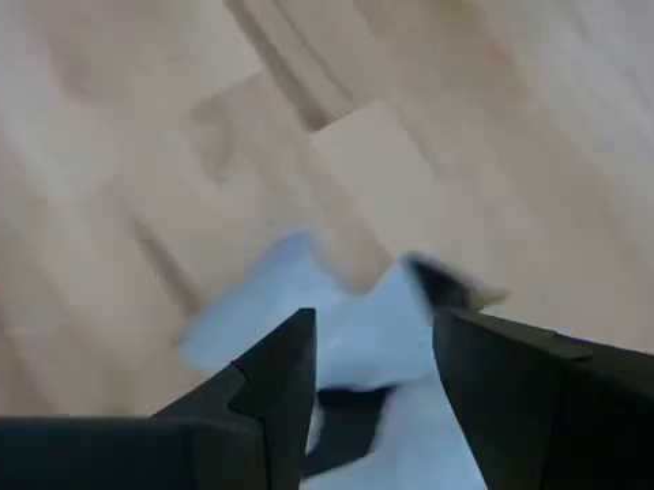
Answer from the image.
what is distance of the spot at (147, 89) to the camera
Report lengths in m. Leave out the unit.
0.162
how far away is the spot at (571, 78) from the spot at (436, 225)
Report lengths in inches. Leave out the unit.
3.5
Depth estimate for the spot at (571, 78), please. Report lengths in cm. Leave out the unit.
18.0
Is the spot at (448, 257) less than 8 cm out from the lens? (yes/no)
no
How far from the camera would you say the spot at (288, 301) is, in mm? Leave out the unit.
153
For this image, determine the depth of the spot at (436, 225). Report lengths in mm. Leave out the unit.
164
